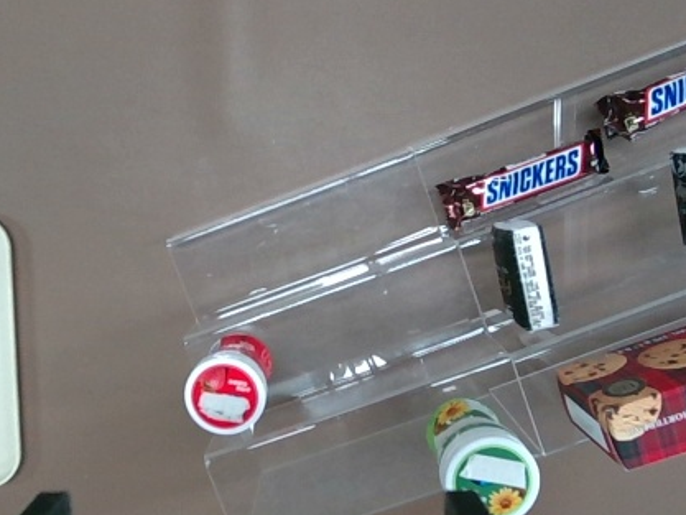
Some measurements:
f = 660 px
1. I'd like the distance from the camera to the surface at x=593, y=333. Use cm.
57.2 centimeters
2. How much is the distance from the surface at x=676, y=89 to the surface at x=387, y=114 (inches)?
8.6 inches
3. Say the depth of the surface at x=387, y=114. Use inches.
22.4 inches
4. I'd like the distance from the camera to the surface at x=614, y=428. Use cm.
37.8 centimeters
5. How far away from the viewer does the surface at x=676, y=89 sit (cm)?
49.7 centimeters
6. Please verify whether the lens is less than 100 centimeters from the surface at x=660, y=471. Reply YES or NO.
YES
